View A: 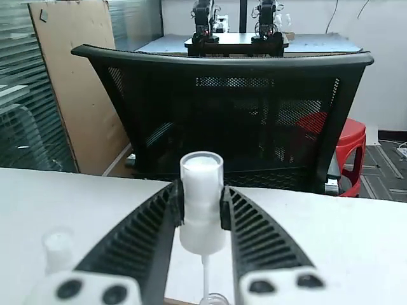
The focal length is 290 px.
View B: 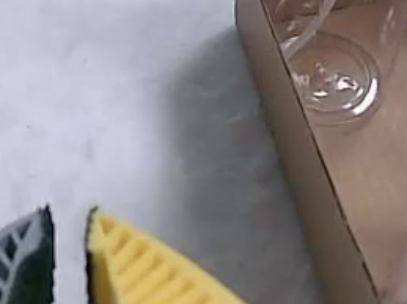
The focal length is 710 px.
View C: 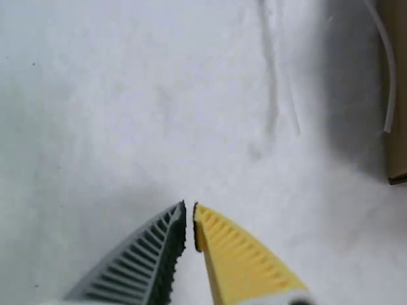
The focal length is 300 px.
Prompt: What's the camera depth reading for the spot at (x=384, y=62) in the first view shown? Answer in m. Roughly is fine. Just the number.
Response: 1.9

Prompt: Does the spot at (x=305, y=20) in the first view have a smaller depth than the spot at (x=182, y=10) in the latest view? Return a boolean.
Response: false

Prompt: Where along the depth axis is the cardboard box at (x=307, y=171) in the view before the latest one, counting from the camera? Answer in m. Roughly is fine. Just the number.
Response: 0.2

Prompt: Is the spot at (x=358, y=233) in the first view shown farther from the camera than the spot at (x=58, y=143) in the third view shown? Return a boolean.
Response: true

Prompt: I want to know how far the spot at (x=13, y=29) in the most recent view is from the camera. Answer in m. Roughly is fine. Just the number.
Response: 0.2

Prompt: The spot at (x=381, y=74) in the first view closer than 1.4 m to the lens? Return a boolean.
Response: false

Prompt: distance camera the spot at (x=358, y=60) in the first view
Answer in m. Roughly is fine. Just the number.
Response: 0.5

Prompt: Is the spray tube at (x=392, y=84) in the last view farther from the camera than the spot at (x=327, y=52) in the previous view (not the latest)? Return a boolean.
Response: false

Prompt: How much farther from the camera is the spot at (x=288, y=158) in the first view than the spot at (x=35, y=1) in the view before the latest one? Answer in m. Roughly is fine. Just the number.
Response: 0.4

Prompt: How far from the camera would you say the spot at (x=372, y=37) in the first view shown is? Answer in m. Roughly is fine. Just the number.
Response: 1.8

